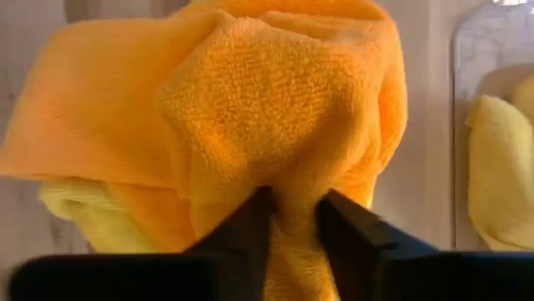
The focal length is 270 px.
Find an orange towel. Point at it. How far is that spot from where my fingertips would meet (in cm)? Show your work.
Where the fingertips would meet: at (298, 198), depth: about 10.9 cm
Orange towel: at (292, 221), depth: about 9.5 cm
Ahead = object depth - fingertip depth = 9.5 - 10.9 = -1.4 cm
Right of the fingertips: about -0.4 cm
Down from the fingertips: about 0.6 cm
Straight-line distance = sqrt(ahead^2 + right^2 + down^2) = sqrt((-1.4)^2 + (-0.4)^2 + 0.6^2) = 1.6 cm
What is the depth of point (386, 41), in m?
0.096
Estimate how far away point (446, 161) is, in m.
0.191
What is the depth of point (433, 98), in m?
0.186
